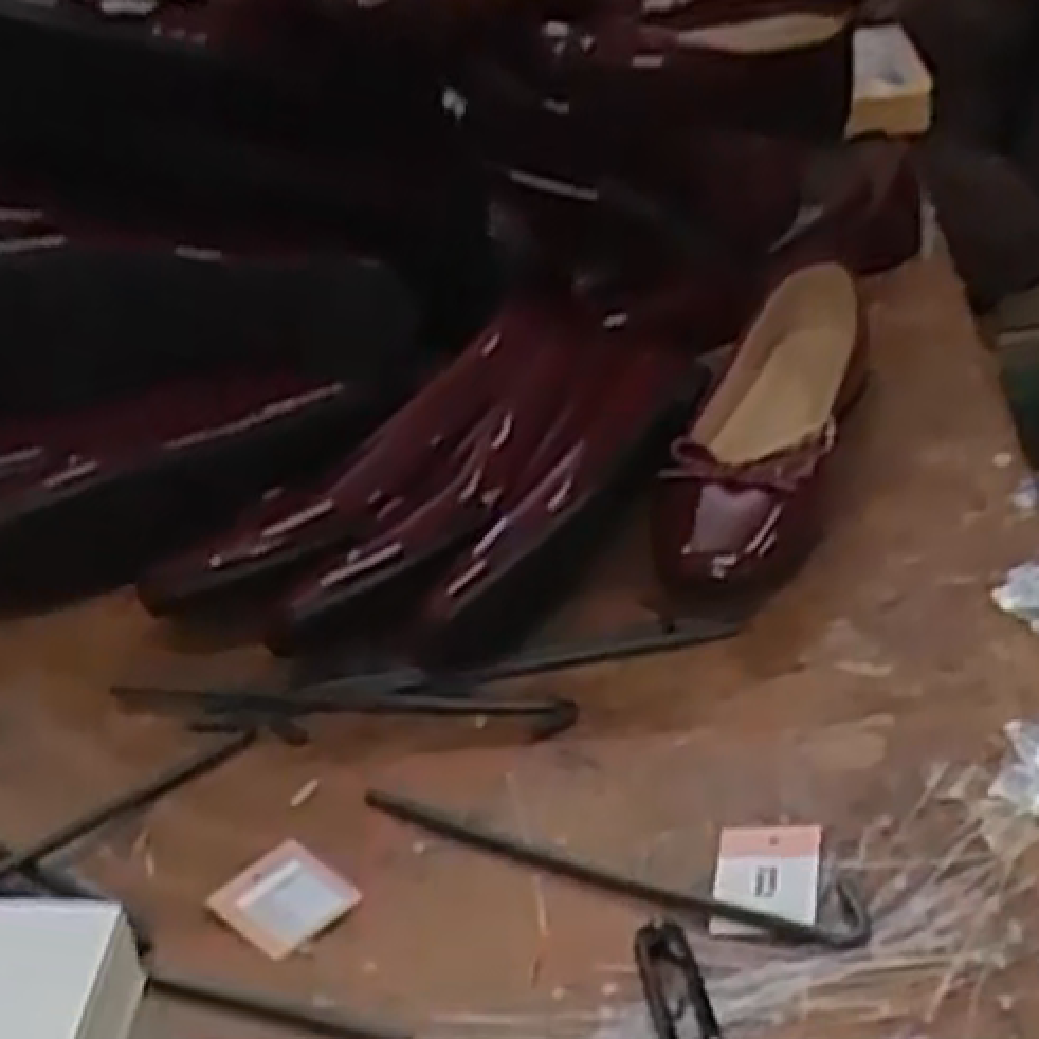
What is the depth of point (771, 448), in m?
0.77
